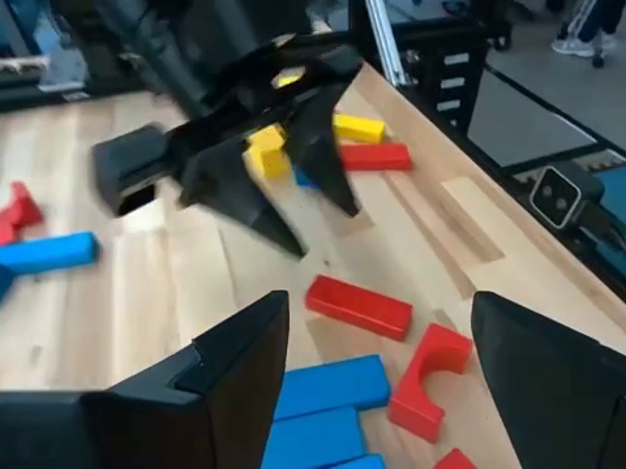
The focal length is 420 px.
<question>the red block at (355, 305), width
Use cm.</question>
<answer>2.7cm</answer>
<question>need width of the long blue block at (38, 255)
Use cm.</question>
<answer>2.7cm</answer>
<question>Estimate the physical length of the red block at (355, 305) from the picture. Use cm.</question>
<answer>7.8cm</answer>
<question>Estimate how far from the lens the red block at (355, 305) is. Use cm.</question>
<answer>30.0cm</answer>
